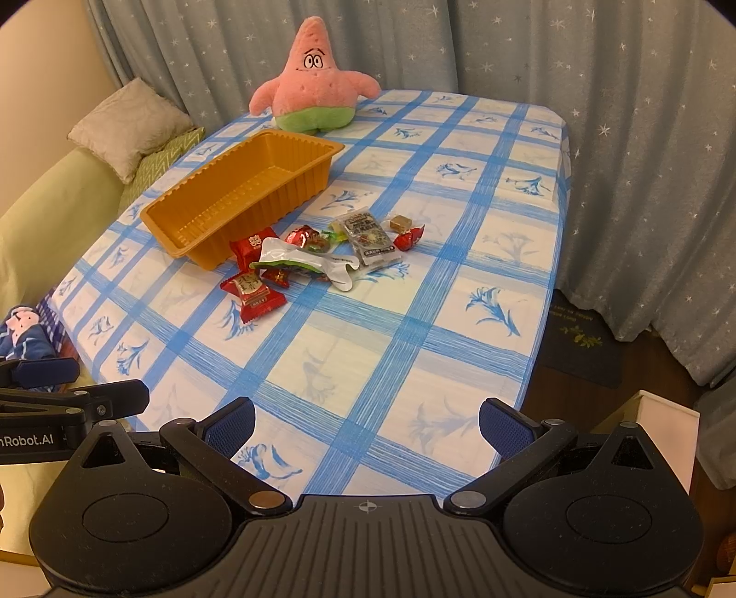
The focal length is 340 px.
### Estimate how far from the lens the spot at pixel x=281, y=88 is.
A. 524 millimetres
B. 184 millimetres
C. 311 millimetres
A

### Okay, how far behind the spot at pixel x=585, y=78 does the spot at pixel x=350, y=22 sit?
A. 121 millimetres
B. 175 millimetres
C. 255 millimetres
B

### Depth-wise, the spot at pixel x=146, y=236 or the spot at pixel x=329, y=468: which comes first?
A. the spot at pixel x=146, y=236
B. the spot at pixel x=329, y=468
B

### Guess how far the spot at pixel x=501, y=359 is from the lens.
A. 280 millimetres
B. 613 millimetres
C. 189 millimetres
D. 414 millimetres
A

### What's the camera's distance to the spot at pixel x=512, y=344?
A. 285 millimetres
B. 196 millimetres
A

